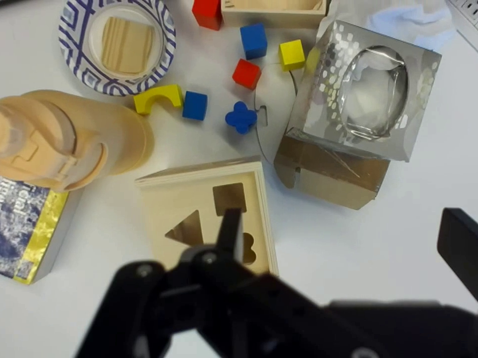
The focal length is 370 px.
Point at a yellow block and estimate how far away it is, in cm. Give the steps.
Pixel: (292, 55)
Edges: (289, 41), (294, 69)
Size in pixels = √((294 − 289)² + (69 − 41)²) = 28 px
Actual size ≈ 3.7 cm
Distance from the camera = focal length × actual size / size in pixels = 370 × 3.7 / 28 = 48.9 cm
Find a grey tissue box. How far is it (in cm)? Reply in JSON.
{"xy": [373, 94], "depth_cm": 36.4}
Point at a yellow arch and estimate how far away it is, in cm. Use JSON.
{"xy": [158, 96], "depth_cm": 50.2}
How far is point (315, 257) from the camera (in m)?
0.557
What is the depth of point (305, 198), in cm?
54.6
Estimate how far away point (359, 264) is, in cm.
56.2
